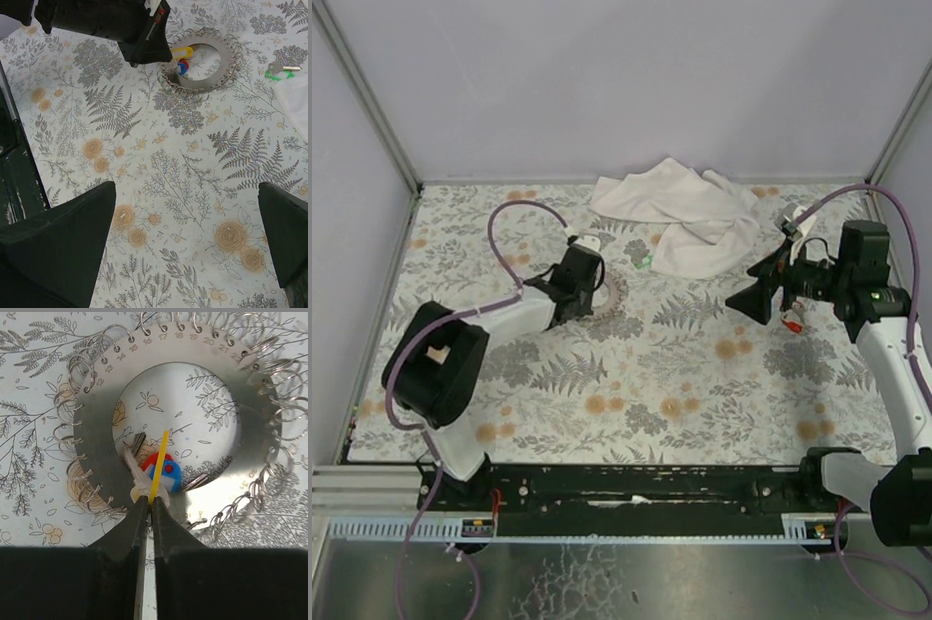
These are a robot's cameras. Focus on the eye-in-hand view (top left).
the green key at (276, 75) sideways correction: right 15.1 cm
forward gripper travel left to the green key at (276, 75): 29.9 cm
